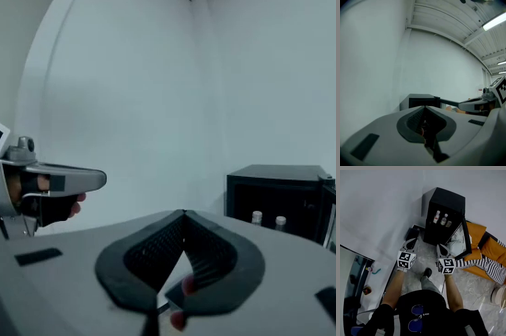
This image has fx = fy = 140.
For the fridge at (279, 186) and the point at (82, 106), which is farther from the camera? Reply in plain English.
For the fridge at (279, 186) versus the point at (82, 106), the deeper object is the point at (82, 106).
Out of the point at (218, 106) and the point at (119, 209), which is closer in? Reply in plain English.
The point at (218, 106) and the point at (119, 209) differ in depth, and the closer of them is the point at (119, 209).
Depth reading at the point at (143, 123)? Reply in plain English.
The scene depth at the point at (143, 123) is 0.670 m.
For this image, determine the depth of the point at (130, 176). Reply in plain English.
In camera coordinates, the point at (130, 176) has a depth of 0.656 m.
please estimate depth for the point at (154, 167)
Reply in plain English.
The estimated depth of the point at (154, 167) from the camera is 0.732 m.
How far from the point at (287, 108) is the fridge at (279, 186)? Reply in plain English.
Going straight from the fridge at (279, 186) to the point at (287, 108) covers 0.486 m.
